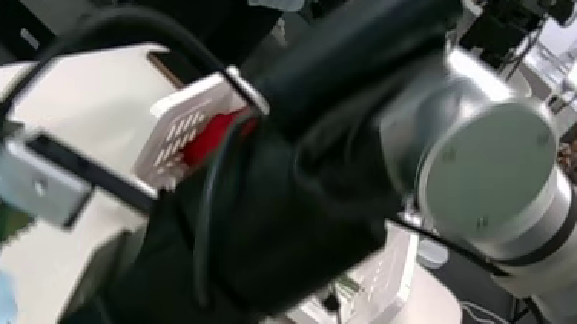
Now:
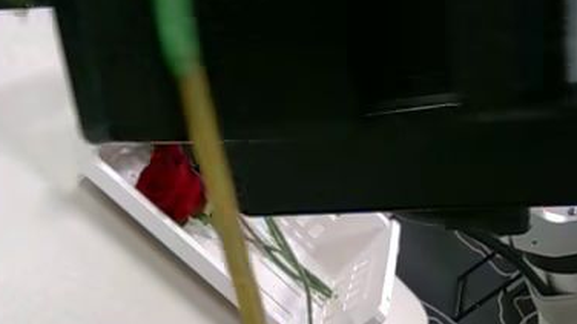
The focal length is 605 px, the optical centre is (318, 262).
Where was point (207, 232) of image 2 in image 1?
hidden
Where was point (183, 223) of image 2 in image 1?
hidden
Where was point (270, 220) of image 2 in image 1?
hidden
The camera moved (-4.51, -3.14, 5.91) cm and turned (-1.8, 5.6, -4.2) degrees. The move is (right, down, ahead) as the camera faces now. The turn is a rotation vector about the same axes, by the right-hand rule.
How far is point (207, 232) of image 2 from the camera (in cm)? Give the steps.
Match in image 1: hidden, so can't triangulate
Depth by eye ~ 71.6 cm
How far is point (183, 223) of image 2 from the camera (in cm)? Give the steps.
Match in image 1: hidden, so can't triangulate
Depth by eye ~ 66.1 cm
